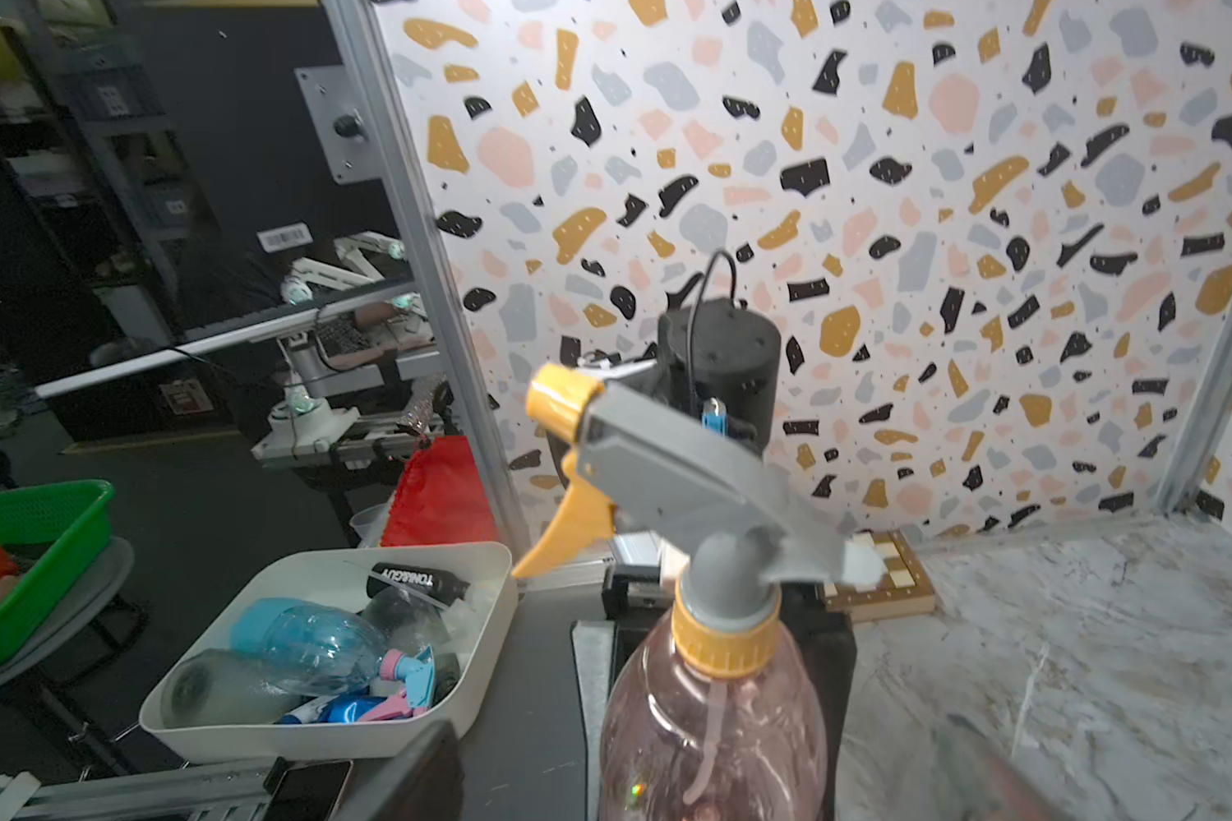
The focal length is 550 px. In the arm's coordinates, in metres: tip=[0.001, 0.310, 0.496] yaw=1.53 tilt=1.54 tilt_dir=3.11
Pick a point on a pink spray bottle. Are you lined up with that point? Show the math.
Pink spray bottle: pixel (710, 762)
Going straight down, the gripper lands: below the image
Error right in the image ≈ -0.002 m
Error up in the image ≈ 0.035 m
Image right, in the arm's axes = (cos(yaw), sin(yaw)) = (cos(1.53), sin(1.53)) = (0.041, 0.999)
Image up, in the arm's axes = (-sin(yaw), cos(yaw)) = (-0.999, 0.041)
Move = error right * image right + error up * image up = -0.002 * (0.041, 0.999) + 0.035 * (-0.999, 0.041) = (-0.035, -0.001) m
New position = tip + move = (0.001, 0.310) + (-0.035, -0.001) = (-0.034, 0.309) m
Distance to move = sqrt((-0.035)^2 + (-0.001)^2) = 0.035 m
Lined up (within 0.02 m)? 0.035 >= 0.02, so no
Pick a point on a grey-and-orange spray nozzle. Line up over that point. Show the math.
Grey-and-orange spray nozzle: pixel (689, 472)
Going straight down, the gripper lands: below the image
Error right in the image ≈ -0.002 m
Error up in the image ≈ 0.045 m
Image right, in the arm's axes = (cos(yaw), sin(yaw)) = (cos(1.53), sin(1.53)) = (0.041, 0.999)
Image up, in the arm's axes = (-sin(yaw), cos(yaw)) = (-0.999, 0.041)
Move = error right * image right + error up * image up = -0.002 * (0.041, 0.999) + 0.045 * (-0.999, 0.041) = (-0.045, 0.000) m
New position = tip + move = (0.001, 0.310) + (-0.045, 0.000) = (-0.044, 0.310) m
Distance to move = sqrt((-0.045)^2 + 0.000^2) = 0.045 m
Lined up to begin with (within 0.02 m)? 0.045 >= 0.02, so no
